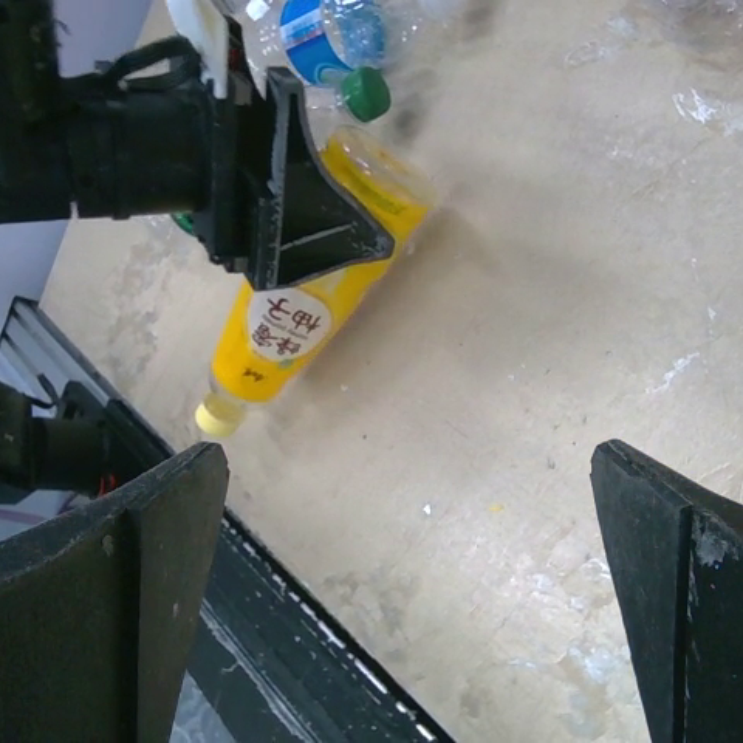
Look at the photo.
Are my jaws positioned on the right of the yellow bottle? yes
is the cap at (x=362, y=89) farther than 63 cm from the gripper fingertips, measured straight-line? no
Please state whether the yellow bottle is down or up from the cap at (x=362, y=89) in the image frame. down
